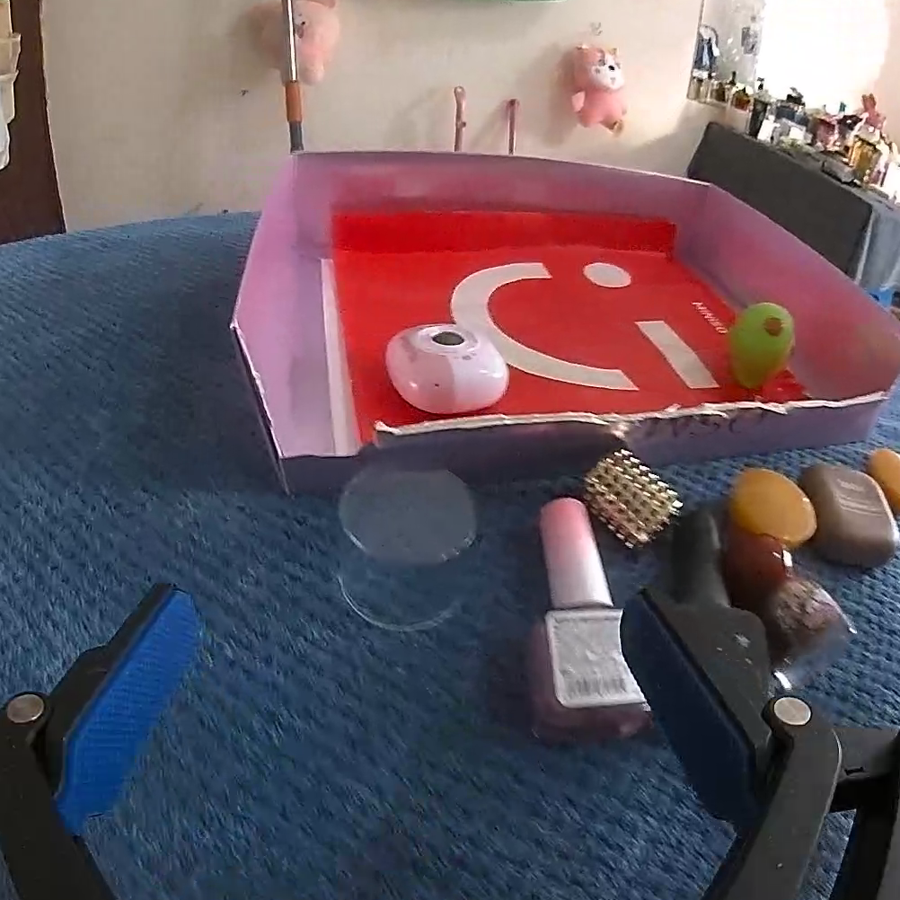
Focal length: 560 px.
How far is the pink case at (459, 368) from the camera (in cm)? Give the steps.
Actual size ≈ 4.7 cm
Edges: (387, 374), (507, 365)
Size in pixels = √((507 − 387)² + (374 − 365)²) = 120 px
Depth = focal length × actual size ÷ size in pixels = 560 × 4.7 ÷ 120 = 21.9 cm
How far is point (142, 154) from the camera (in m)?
1.155
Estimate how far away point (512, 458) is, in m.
0.183
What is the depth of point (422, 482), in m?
0.156
